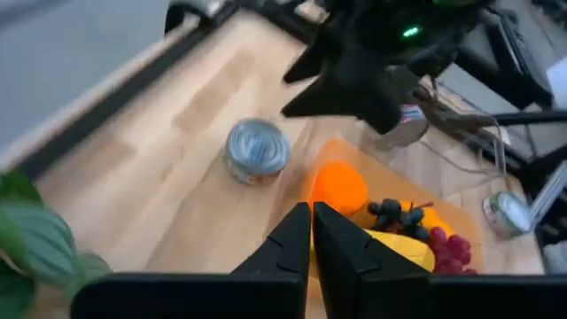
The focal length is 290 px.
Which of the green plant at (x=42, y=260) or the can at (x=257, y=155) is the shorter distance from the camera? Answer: The green plant
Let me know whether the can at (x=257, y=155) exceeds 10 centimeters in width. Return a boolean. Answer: False
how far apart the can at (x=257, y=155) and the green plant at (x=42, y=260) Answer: 225 millimeters
